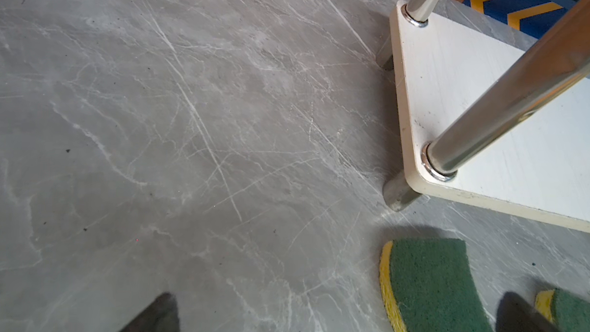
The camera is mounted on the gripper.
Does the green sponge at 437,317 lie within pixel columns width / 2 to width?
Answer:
yes
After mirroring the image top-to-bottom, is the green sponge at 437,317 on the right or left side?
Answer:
right
